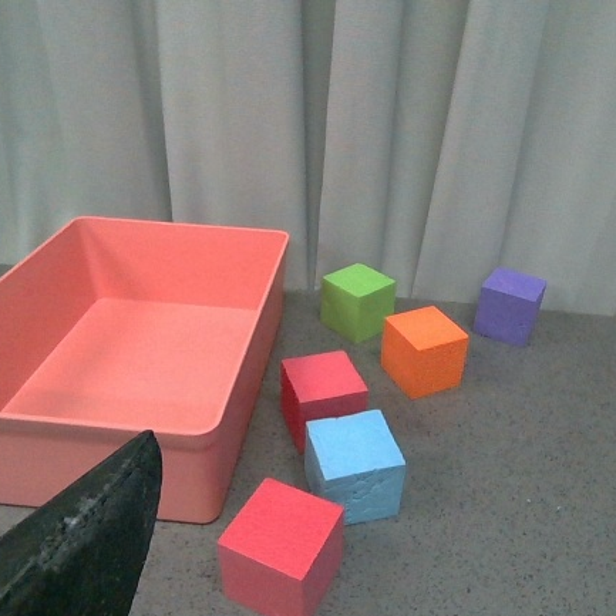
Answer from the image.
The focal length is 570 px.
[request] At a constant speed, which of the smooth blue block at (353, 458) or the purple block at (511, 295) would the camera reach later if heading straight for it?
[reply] The purple block
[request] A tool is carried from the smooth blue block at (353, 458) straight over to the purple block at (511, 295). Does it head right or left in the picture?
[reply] Right
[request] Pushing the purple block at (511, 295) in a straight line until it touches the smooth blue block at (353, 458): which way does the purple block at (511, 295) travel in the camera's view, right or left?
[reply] Left
